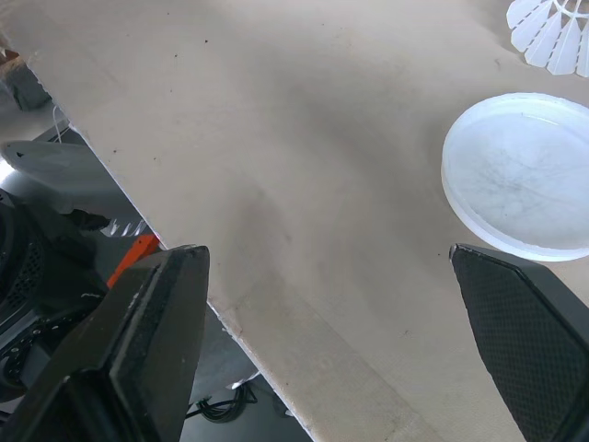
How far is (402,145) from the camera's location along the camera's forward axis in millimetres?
150

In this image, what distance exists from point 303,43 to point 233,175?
86mm

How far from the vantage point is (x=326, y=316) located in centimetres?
12.1

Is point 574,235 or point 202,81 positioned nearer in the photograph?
point 574,235

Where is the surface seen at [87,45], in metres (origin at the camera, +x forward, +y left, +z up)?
(0.205, 0.119, 0.101)

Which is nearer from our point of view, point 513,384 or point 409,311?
point 513,384

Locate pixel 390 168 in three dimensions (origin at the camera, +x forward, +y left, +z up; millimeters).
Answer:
(146, -38, 22)

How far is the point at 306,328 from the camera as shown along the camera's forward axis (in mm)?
120

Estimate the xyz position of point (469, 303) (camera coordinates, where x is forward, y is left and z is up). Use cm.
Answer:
(9.4, -4.5, -2.1)

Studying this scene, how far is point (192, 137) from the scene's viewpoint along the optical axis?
163 mm

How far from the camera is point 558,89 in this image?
0.517 ft

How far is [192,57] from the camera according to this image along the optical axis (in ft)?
0.622

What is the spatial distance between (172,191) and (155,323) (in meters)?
0.097

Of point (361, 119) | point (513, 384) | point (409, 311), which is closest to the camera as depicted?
point (513, 384)

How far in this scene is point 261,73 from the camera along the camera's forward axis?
17.9 cm

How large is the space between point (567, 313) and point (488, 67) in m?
0.143

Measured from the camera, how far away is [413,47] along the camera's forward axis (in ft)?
0.582

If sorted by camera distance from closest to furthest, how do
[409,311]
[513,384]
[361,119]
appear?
[513,384]
[409,311]
[361,119]

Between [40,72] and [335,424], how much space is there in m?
0.229

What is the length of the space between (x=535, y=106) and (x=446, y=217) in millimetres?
63

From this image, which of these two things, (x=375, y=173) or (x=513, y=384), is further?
(x=375, y=173)

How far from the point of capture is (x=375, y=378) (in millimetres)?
111

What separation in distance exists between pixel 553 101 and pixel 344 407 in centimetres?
14.0
